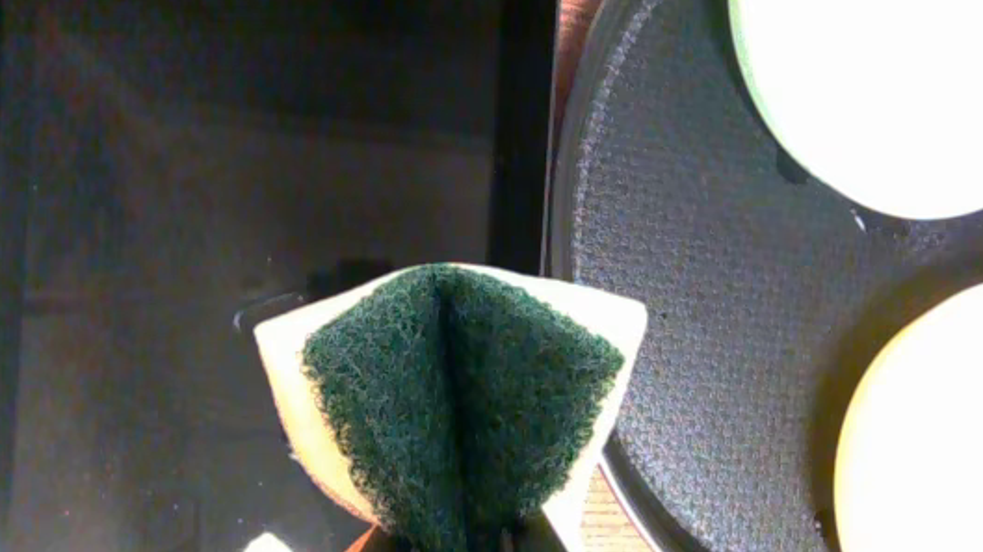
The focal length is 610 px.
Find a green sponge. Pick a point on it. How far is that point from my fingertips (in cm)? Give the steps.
Where the fingertips would meet: pixel (454, 517), depth ~ 9.5 cm
Green sponge: pixel (461, 376), depth ~ 8.5 cm
Ahead = object depth - fingertip depth = 8.5 - 9.5 = -1.0 cm
Right of the fingertips ~ 0.1 cm
Down from the fingertips ~ -2.4 cm
Straight-line distance = sqrt(ahead**2 + right**2 + down**2) = sqrt((-1.0)**2 + 0.1**2 + (-2.4)**2) = 2.6 cm
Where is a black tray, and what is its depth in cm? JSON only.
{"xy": [779, 276], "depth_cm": 24.9}
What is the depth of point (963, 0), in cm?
24.5
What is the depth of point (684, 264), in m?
0.241
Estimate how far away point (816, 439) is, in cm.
25.4
